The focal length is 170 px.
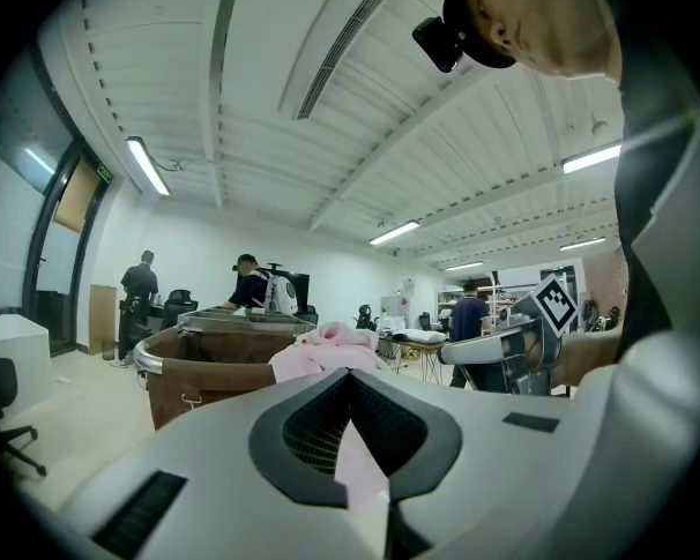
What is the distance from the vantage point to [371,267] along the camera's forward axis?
14.830ft

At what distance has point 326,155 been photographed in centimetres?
193.6

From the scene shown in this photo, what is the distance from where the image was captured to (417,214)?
320.2cm

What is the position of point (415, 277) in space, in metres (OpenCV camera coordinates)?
(1.905, -0.069, 4.902)

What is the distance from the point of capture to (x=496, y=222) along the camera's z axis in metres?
2.939

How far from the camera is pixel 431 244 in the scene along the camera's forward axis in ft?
14.733

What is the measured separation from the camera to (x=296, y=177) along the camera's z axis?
7.690ft

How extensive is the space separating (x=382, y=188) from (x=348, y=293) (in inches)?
94.89

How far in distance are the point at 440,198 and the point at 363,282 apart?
2.557 m

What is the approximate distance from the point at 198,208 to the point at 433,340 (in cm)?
459.0

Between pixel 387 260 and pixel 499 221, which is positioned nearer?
pixel 499 221

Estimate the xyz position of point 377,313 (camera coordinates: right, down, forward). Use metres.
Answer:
(0.711, 0.881, 4.487)

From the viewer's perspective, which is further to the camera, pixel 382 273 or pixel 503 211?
pixel 382 273

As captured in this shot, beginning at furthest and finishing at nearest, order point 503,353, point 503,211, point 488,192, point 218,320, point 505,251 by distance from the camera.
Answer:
point 505,251 → point 503,211 → point 488,192 → point 218,320 → point 503,353

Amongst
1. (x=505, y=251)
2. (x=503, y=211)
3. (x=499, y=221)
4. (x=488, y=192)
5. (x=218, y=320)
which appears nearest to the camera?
(x=218, y=320)

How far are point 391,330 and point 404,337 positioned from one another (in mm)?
324

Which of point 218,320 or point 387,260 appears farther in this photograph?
point 387,260

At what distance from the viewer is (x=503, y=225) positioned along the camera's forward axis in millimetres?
3006

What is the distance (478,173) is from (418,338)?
8.001 ft

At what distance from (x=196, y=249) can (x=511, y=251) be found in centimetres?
758.1

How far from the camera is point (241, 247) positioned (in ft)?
10.030

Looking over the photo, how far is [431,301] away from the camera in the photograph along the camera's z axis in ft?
16.592

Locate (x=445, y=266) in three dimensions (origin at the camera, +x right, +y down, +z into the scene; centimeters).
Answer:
(295.6, -43.5, 500.1)
